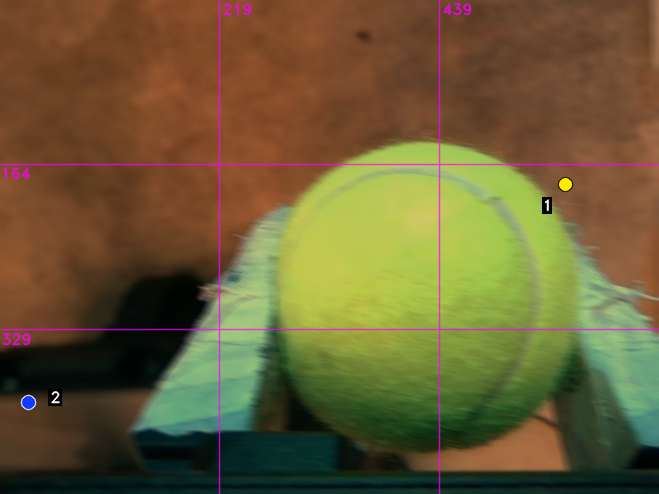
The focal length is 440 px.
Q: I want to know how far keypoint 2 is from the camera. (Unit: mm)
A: 417 mm
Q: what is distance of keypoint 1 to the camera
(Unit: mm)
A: 494 mm
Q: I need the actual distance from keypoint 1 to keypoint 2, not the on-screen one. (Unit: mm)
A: 583 mm
